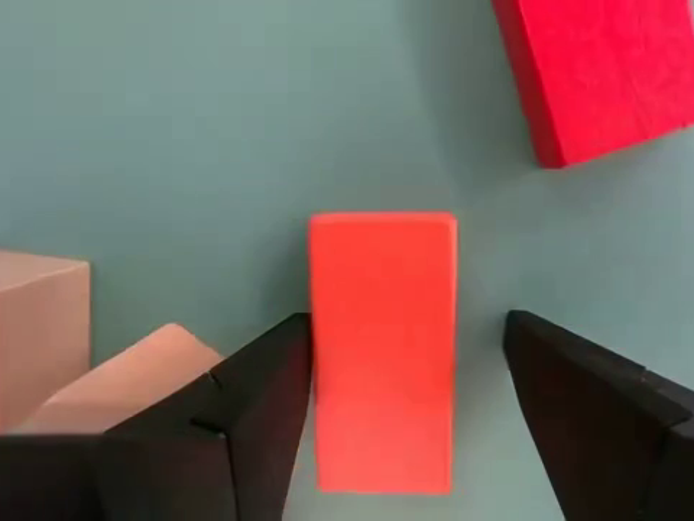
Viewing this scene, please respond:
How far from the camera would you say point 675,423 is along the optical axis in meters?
0.058

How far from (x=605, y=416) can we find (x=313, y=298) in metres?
0.057

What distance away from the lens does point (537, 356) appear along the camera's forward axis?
3.51 inches

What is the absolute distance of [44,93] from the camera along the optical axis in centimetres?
11.5

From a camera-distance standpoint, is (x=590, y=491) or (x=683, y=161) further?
(x=683, y=161)

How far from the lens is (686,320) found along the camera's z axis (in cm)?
10.7

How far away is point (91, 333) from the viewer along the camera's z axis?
0.410 feet

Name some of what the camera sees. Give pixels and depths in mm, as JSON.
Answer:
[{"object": "orange-red bar", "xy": [383, 348], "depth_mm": 98}, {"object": "deep red block", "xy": [605, 73], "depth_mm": 84}]

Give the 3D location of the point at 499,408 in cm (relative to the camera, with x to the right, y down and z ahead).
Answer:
(3.9, 3.8, 11.7)

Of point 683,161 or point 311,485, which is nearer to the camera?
point 683,161

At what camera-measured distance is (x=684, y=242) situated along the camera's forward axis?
0.104 m

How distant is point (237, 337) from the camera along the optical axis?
121mm

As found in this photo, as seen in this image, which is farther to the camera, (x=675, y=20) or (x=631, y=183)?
(x=631, y=183)

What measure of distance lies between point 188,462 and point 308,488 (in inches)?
3.49

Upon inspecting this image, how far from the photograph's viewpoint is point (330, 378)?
0.100m

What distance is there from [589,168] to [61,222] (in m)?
0.128

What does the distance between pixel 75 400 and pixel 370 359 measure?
5.5 cm

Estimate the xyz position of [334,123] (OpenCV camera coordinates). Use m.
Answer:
(-0.003, -0.031, 0.108)
